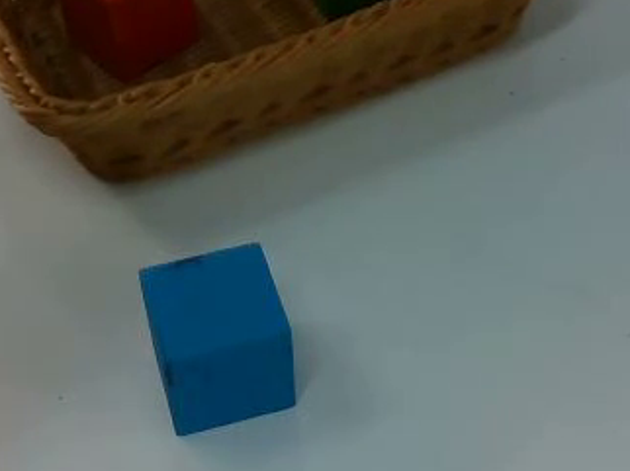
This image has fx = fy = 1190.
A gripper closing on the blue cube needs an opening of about 4.9 centimetres.
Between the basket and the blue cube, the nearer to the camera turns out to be the blue cube.
